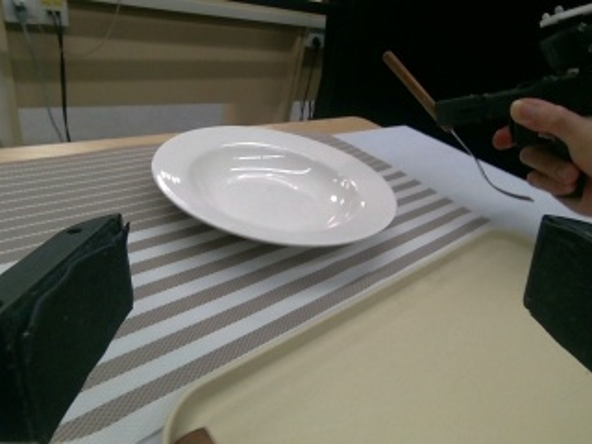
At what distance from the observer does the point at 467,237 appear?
403 mm

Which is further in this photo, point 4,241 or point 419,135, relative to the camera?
point 419,135

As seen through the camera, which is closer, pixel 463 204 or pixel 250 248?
pixel 250 248

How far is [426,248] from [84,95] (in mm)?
1392

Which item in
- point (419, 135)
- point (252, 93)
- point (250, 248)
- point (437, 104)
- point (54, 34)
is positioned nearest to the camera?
point (250, 248)

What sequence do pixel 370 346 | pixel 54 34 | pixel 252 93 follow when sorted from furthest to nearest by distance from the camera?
1. pixel 252 93
2. pixel 54 34
3. pixel 370 346

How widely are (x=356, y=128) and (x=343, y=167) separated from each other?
30.3 cm

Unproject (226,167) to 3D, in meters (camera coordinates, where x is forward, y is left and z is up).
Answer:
(0.390, 0.068, 0.053)

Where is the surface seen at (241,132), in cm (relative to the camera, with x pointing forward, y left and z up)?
(42.5, 5.8, 9.5)

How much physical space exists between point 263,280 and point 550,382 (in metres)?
0.20

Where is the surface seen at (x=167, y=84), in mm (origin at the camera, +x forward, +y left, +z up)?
(1569, 508, 545)

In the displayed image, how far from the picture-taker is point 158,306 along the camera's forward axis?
0.24m

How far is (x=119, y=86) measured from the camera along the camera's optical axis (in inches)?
56.63

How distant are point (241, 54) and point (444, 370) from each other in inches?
68.68

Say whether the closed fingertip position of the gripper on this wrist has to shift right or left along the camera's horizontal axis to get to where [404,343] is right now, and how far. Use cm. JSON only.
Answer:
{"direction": "right", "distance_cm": 6.3}

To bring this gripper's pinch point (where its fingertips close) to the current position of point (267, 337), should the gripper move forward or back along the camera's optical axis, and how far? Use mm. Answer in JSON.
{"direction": "forward", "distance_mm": 128}

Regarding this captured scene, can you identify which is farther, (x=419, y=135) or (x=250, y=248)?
(x=419, y=135)

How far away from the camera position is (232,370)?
0.662 ft

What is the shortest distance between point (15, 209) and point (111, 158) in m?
0.12

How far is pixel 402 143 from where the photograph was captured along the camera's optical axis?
2.035ft

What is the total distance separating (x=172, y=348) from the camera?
0.22 meters

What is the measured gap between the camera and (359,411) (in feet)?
0.69

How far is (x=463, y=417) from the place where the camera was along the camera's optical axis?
221 mm

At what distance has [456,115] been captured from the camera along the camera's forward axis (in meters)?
0.38

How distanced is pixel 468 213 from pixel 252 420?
13.98 inches

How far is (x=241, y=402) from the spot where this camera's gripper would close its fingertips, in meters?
0.12

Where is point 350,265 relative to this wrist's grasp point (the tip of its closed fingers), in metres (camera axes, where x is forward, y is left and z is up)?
(0.209, -0.037, -0.027)
